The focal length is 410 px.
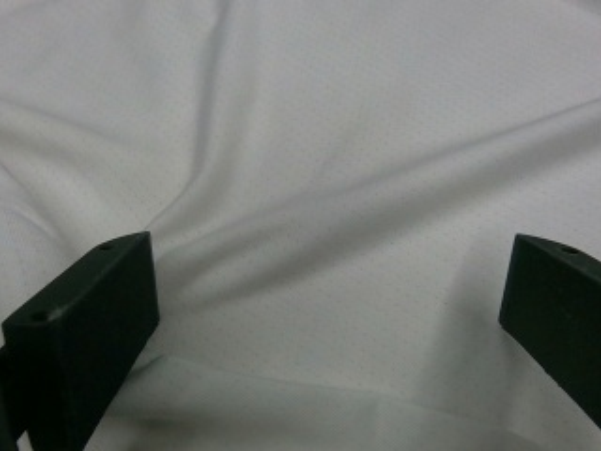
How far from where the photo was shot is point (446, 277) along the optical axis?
0.123 meters

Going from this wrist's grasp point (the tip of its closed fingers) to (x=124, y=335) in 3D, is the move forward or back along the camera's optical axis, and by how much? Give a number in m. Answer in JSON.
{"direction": "back", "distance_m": 0.032}

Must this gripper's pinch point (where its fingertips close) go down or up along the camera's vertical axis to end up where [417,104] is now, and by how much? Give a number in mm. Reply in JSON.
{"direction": "up", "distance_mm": 51}

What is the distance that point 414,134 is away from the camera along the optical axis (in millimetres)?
141

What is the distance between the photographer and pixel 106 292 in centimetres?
7.5

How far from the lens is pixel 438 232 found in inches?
5.02

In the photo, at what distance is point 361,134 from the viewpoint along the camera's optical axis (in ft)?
0.465

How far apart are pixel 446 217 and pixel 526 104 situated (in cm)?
5.6

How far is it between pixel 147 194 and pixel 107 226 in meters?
0.017

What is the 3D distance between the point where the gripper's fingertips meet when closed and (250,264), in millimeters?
24

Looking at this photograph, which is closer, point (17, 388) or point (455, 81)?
point (17, 388)

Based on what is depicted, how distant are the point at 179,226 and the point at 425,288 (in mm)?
78

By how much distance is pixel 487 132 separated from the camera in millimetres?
141

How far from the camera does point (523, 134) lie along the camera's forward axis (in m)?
0.137

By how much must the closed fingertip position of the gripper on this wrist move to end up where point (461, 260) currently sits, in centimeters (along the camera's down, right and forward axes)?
(0.3, 4.1, 1.1)

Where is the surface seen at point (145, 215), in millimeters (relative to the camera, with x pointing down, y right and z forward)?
(-3, -52, 135)

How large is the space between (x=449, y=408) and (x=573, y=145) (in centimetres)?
9.5

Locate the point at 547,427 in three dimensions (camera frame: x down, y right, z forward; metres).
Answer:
(0.051, 0.062, 0.103)

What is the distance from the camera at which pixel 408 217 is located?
5.03 inches

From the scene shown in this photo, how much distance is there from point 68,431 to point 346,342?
0.073 meters

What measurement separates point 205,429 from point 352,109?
0.111 meters

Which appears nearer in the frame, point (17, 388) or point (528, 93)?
point (17, 388)

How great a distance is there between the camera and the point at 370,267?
0.404 feet

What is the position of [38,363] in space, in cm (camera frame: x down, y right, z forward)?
(2.1, -4.0, 6.2)
